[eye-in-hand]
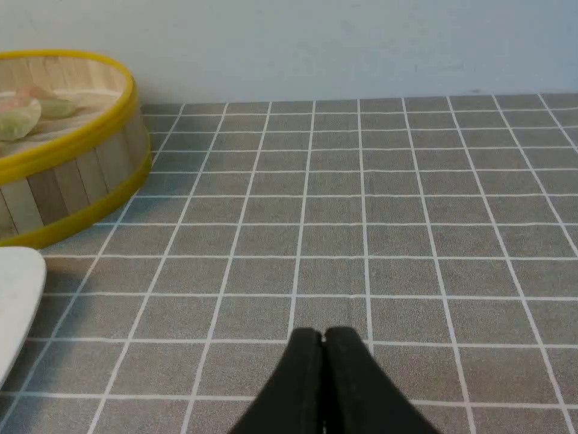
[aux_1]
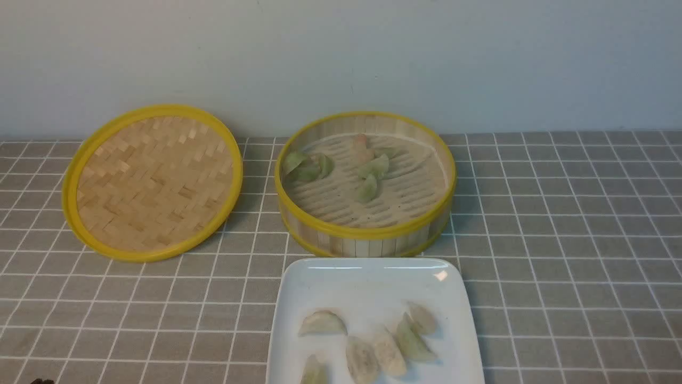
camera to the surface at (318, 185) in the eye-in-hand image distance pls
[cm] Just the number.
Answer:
44.3
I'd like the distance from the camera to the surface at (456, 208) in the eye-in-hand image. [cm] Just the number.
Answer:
40.8
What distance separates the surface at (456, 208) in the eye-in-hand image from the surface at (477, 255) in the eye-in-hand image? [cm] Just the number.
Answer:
5.5
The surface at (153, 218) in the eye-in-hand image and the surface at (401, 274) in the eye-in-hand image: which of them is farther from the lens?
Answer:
surface at (153, 218) in the eye-in-hand image
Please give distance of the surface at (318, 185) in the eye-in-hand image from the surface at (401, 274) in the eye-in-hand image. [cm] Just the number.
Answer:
12.1
